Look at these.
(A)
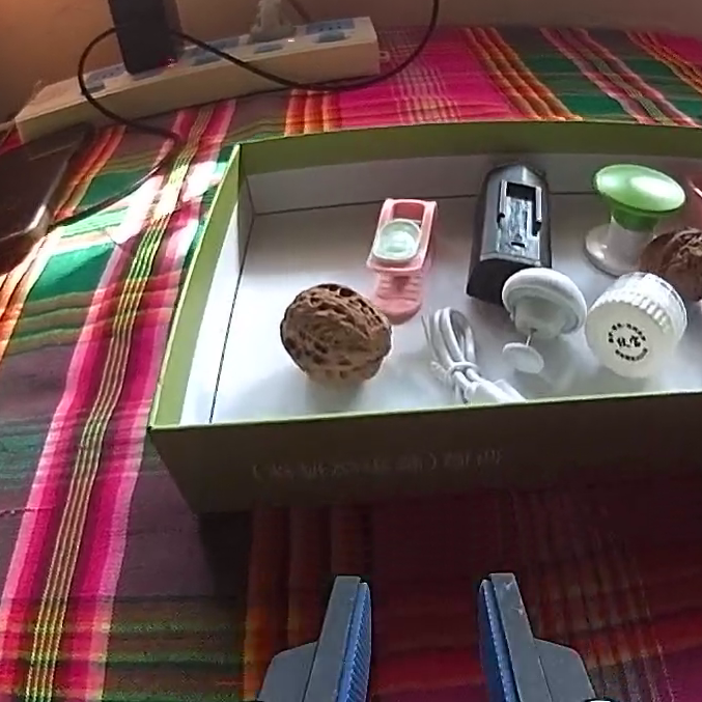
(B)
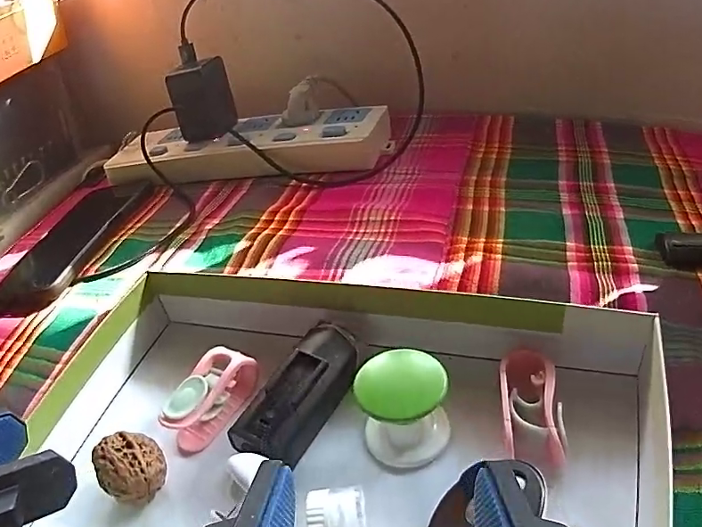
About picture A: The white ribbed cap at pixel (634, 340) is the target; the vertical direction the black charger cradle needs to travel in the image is down.
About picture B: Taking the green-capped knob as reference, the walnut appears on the left side in the photo.
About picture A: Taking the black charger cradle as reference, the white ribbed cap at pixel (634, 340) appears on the right side in the photo.
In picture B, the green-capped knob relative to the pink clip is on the left.
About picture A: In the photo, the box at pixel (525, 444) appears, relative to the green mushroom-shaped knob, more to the left.
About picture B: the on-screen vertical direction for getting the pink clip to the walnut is down
